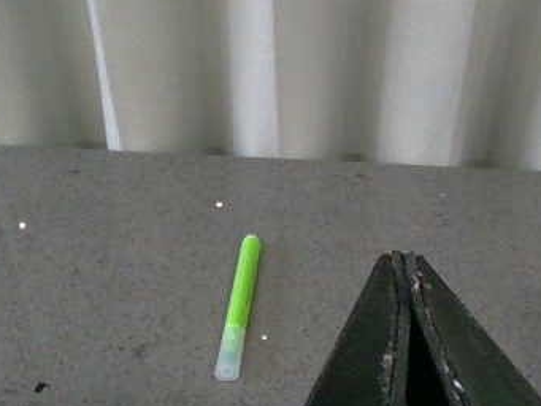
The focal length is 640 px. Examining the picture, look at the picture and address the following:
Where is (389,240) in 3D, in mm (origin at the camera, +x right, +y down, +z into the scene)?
(104, 32, 550)

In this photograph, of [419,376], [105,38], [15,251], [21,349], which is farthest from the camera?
[105,38]

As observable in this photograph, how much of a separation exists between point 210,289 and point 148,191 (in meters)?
0.149

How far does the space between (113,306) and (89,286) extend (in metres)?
0.031

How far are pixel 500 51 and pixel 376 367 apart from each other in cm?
60.2

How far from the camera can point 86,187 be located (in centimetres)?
61.1

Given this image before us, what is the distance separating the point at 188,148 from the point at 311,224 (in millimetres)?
191

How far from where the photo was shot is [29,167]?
638mm

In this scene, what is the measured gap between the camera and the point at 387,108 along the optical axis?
24.79 inches

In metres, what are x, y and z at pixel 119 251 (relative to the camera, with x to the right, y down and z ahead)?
(-0.122, 0.038, 0.538)

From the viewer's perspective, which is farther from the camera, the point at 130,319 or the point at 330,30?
the point at 330,30

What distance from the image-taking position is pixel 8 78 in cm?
63.4

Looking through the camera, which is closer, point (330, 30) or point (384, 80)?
point (330, 30)

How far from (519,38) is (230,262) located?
1.189 feet

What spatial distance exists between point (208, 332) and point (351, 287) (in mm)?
116

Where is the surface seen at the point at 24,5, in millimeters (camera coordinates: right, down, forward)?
(-230, -186, 602)

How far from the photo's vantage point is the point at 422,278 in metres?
0.090

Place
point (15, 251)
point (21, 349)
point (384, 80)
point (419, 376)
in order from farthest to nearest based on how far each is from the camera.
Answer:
point (384, 80), point (15, 251), point (21, 349), point (419, 376)

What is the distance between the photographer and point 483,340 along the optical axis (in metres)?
0.077

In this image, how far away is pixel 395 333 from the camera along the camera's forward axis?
0.257 ft

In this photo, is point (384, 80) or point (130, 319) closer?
point (130, 319)

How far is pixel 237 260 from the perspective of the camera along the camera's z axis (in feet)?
1.729

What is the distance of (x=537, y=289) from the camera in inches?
19.72
